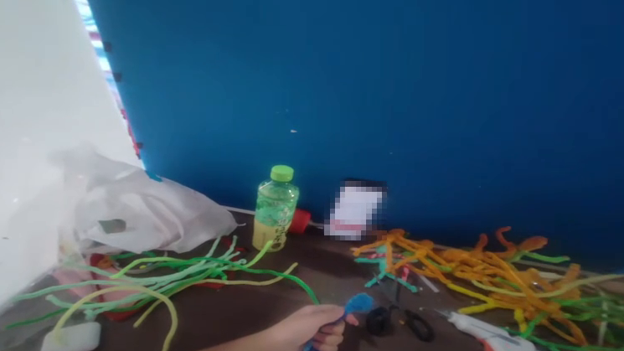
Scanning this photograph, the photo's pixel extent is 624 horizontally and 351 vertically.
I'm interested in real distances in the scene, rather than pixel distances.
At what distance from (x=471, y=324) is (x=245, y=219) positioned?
0.419 metres

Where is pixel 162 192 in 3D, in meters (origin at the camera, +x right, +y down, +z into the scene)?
(-0.230, 0.033, 0.389)

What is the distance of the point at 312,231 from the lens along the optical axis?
0.531m

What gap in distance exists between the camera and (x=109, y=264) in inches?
13.95

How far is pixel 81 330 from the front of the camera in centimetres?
23.9

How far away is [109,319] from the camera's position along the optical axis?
276 millimetres

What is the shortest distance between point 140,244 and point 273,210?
216 millimetres

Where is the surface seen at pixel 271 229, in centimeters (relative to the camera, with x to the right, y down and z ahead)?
(-6.4, 11.4, 40.8)

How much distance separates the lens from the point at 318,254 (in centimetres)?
47.9

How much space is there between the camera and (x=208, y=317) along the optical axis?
294 mm

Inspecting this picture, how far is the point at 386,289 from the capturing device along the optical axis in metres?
0.414

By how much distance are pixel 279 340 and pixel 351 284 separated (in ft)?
0.616

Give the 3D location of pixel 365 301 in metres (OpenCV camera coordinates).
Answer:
(0.073, 0.223, 0.330)

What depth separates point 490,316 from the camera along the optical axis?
437 millimetres

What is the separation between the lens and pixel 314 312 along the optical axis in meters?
0.305

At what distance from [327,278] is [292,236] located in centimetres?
13.4

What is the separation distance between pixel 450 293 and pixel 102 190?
58.4 cm
